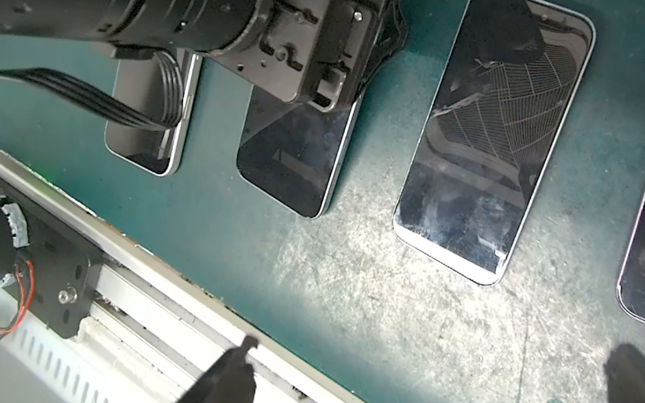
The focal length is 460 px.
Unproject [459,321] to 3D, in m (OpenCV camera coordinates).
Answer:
(0.080, 0.063, 0.268)

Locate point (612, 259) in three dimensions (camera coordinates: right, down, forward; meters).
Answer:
(0.148, 0.029, 0.219)

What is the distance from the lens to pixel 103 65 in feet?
1.309

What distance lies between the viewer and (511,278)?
248mm

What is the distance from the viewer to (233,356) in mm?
101

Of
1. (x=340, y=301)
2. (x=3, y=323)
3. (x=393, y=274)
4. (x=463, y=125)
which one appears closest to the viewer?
(x=463, y=125)

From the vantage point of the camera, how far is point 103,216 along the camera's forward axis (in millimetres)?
415

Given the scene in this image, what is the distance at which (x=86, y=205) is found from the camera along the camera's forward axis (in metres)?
0.425

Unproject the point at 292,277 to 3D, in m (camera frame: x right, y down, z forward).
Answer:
(-0.015, 0.044, 0.326)

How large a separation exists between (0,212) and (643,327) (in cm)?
46.2

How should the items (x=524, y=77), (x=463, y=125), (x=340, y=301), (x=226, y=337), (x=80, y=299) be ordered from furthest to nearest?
(x=80, y=299) > (x=226, y=337) > (x=340, y=301) > (x=463, y=125) > (x=524, y=77)

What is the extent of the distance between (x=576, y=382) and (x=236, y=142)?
24.9cm

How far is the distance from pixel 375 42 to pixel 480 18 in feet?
0.232

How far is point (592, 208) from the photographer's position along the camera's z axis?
0.722 feet

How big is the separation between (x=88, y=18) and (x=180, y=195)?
23.6 cm

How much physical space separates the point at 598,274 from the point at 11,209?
0.440m

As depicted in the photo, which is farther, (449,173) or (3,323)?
(3,323)

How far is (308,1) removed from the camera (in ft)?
0.603

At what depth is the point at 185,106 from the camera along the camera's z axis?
353mm

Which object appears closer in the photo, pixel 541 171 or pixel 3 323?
pixel 541 171

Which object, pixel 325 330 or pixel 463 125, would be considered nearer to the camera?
pixel 463 125

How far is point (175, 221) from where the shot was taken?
375 millimetres

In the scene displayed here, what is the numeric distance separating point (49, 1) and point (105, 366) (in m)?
0.345
